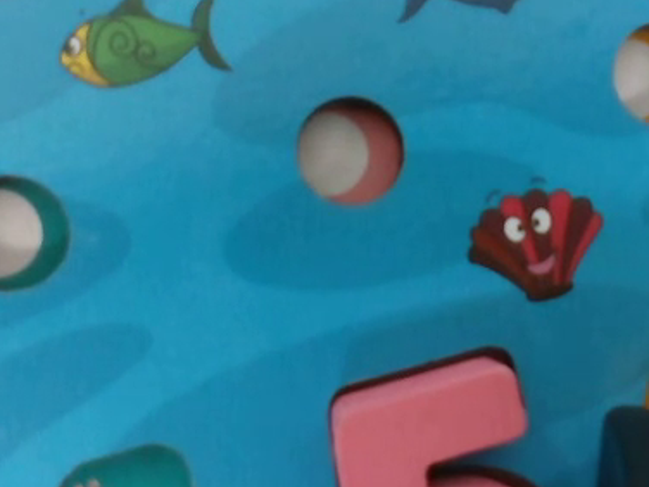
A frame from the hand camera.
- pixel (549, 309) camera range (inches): 4.9
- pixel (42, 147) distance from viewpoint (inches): 4.7
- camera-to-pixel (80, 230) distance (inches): 4.7
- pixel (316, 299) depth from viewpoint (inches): 4.8
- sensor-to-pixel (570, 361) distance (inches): 4.9
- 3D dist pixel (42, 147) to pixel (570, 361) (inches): 2.6
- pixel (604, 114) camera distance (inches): 4.8
